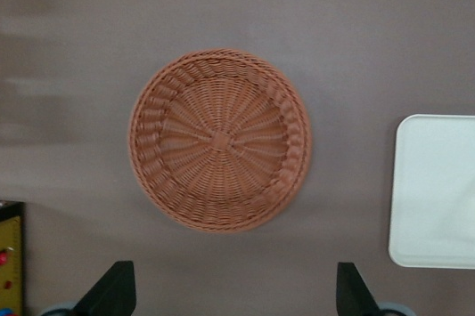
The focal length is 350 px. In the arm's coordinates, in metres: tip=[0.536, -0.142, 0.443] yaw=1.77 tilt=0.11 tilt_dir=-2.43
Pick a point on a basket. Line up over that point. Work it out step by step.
Basket: pixel (221, 135)
Where the gripper would land: (269, 168)
Offset right in the image ≈ -0.081 m
Offset up in the image ≈ 0.056 m
Image right, in the arm's axes = (cos(yaw), sin(yaw)) = (cos(1.77), sin(1.77)) = (-0.198, 0.980)
Image up, in the arm's axes = (-sin(yaw), cos(yaw)) = (-0.980, -0.198)
Move = offset right × image right + offset up × image up = -0.081 × (-0.198, 0.980) + 0.056 × (-0.980, -0.198) = (-0.039, -0.090) m
New position = tip + move = (0.536, -0.142) + (-0.039, -0.090) = (0.497, -0.232) m
Length of the move = √((-0.039)² + (-0.090)²) = 0.098 m
Lined up before moving (within 0.02 m)? 0.098 ≥ 0.02, so no
